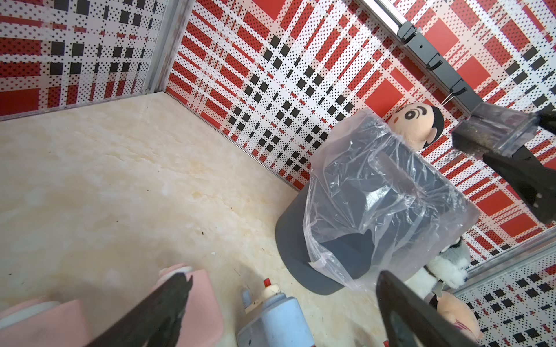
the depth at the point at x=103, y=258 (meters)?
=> Depth: 0.227m.
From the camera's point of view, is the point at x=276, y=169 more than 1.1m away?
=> No
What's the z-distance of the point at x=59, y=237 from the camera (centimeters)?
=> Its depth is about 21.7cm.
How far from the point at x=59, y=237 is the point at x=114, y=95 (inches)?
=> About 15.6in.
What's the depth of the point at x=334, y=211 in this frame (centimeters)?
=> Looks like 27.8cm.
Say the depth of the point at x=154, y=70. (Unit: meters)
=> Roughly 0.523m from the viewpoint.
